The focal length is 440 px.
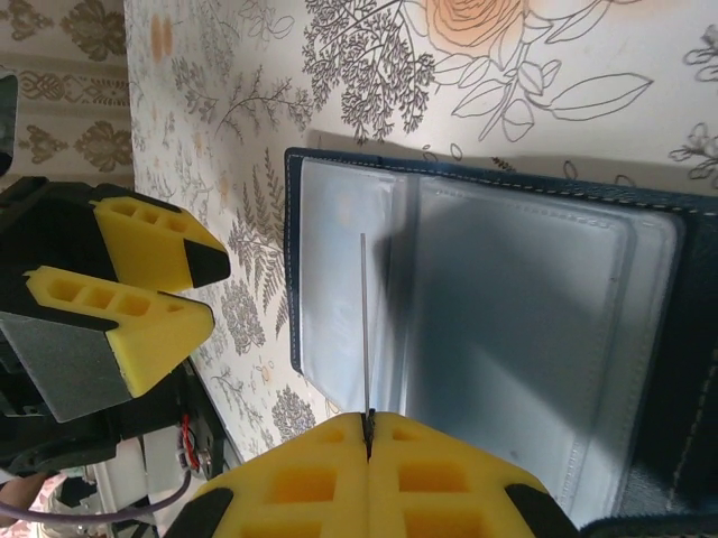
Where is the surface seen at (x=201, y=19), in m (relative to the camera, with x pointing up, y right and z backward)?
(0.160, -0.103, -0.278)

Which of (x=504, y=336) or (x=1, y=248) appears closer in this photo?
(x=504, y=336)

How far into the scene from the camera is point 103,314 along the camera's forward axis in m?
0.151

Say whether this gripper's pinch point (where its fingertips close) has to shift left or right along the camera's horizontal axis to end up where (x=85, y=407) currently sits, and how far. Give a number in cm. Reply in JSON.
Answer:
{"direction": "left", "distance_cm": 10.7}

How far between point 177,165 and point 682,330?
1.233ft

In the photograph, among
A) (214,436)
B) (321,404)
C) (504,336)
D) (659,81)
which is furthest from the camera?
(214,436)

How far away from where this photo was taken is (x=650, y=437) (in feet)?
0.267

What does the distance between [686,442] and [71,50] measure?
2.202 ft

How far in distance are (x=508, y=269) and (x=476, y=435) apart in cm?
4.8

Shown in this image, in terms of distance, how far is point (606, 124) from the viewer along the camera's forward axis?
3.55 inches

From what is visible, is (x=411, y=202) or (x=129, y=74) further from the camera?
(x=129, y=74)

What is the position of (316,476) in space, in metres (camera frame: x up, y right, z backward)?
(-0.034, -0.007, -0.071)

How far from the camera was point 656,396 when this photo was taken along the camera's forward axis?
7.9 cm

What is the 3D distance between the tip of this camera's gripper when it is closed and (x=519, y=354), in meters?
0.040

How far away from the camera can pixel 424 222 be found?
0.126 metres

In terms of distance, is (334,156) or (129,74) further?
(129,74)

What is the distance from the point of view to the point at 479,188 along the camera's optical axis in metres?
0.109

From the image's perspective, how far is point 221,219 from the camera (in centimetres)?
29.5

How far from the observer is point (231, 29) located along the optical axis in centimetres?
24.0

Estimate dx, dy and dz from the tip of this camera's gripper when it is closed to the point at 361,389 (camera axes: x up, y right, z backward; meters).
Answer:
(-0.008, -0.001, -0.065)

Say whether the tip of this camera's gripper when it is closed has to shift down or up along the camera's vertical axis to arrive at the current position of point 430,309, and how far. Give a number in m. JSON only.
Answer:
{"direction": "up", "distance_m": 0.024}

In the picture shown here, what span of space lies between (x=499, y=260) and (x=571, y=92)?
0.132ft

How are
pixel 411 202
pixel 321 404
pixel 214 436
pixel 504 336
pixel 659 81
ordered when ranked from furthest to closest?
pixel 214 436 > pixel 321 404 > pixel 411 202 > pixel 504 336 > pixel 659 81

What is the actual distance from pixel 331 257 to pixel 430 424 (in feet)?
0.224

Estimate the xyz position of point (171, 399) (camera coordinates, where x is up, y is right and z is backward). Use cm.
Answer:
(-12.3, -18.0, -40.9)

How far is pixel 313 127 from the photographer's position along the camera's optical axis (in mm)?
184
